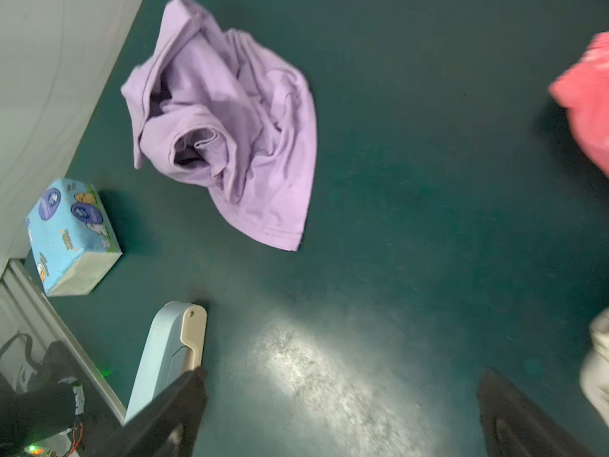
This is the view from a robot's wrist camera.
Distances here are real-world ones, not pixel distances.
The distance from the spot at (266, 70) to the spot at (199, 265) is 0.260 metres.
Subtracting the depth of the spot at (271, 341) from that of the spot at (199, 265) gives 0.063 metres.
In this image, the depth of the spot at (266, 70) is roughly 0.377 metres.
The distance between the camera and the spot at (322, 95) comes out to 0.342 metres.
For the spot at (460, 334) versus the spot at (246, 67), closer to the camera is the spot at (460, 334).
